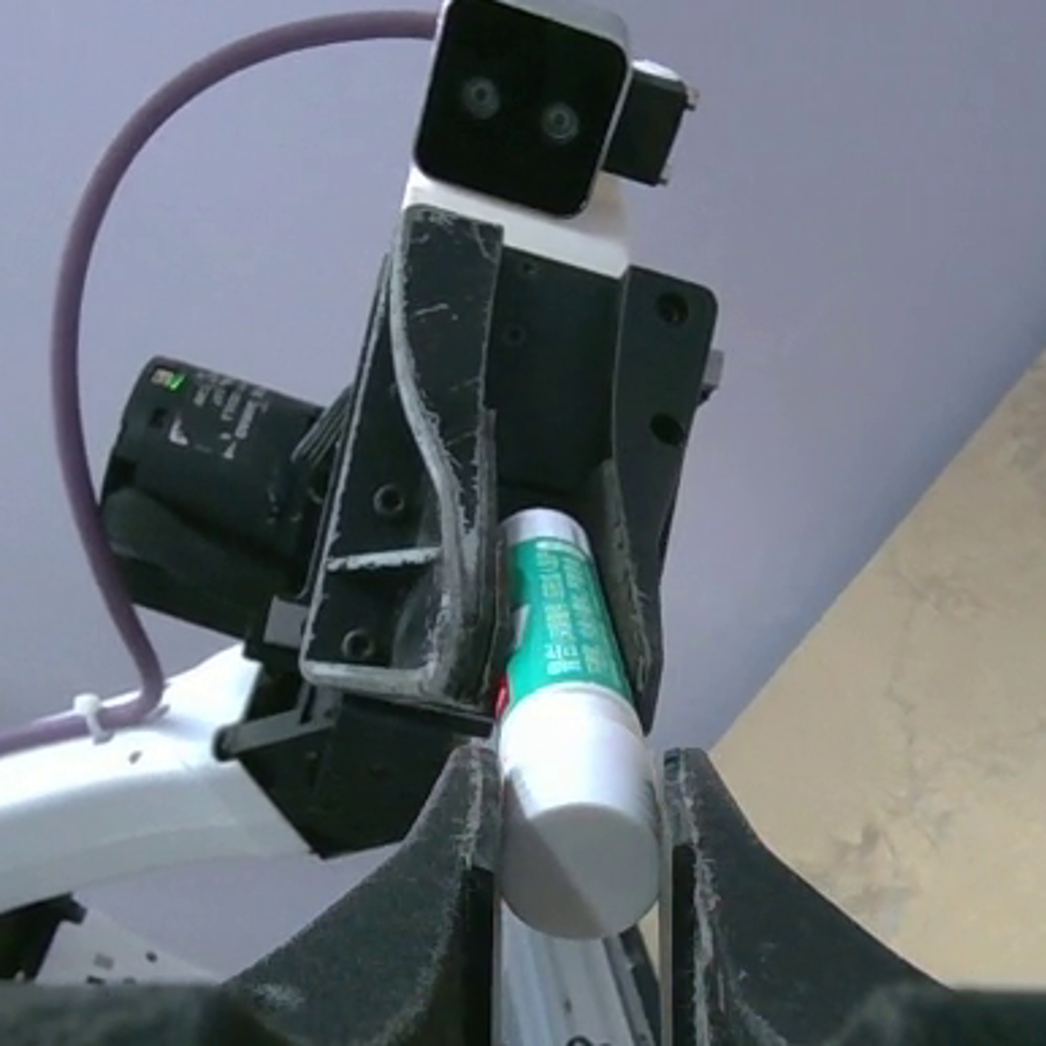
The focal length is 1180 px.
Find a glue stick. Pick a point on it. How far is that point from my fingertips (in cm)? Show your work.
Where the fingertips would meet: at (586, 853), depth ≈ 14.8 cm
Glue stick: at (575, 757), depth ≈ 13.8 cm
Ahead = object depth - fingertip depth = 13.8 - 14.8 = -1.0 cm
Right of the fingertips ≈ -0.1 cm
Down from the fingertips ≈ -1.3 cm
Total distance = √(ahead² + right² + down²) = √((-1.0)² + (-0.1)² + (-1.3)²) = 1.6 cm
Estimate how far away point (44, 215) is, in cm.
63.9
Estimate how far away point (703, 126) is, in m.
0.690
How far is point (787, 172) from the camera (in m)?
0.711
